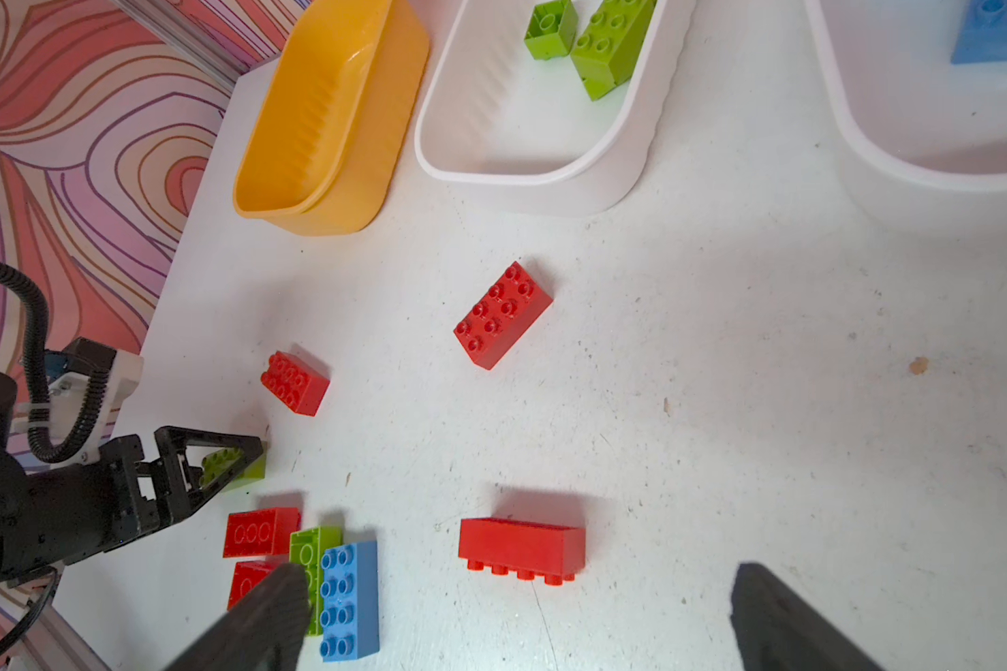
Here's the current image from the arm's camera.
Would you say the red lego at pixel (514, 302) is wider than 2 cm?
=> Yes.
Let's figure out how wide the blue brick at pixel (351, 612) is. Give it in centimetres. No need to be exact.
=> About 4 cm.
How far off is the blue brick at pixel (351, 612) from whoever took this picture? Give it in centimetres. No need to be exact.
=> About 29 cm.
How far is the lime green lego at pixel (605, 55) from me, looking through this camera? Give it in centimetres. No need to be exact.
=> About 29 cm.
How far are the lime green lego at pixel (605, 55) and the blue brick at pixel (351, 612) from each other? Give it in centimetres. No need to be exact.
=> About 37 cm.
